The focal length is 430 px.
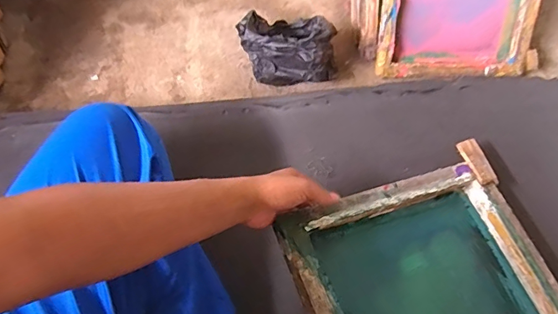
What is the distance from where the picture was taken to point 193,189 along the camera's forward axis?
47.2 centimetres

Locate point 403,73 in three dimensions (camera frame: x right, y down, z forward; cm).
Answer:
(25.0, -16.7, 84.9)

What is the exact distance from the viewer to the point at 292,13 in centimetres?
96.2

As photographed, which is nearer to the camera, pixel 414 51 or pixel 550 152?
pixel 550 152

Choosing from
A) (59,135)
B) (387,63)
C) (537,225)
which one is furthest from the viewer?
(387,63)

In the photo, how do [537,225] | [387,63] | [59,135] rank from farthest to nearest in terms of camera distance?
[387,63] > [537,225] > [59,135]

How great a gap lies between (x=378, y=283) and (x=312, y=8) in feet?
2.09

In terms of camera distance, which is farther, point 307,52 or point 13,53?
point 13,53

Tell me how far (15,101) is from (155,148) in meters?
0.47

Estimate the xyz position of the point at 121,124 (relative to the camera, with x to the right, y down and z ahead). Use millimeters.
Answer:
(-205, -42, 563)

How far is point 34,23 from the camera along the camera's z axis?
95.6 cm

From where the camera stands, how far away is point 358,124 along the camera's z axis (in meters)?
0.73

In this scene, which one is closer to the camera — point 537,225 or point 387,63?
point 537,225

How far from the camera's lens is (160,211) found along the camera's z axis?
1.428 feet

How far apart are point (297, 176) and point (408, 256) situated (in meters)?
0.21

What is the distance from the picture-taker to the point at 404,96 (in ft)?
2.46

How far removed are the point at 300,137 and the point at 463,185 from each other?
10.80 inches

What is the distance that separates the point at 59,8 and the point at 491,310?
1.05m

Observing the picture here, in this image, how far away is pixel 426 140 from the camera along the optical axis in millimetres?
722

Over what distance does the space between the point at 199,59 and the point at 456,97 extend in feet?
1.70

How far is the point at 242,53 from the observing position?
909mm

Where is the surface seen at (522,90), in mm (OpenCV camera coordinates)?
(425, -116, 735)

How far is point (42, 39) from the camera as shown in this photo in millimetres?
940
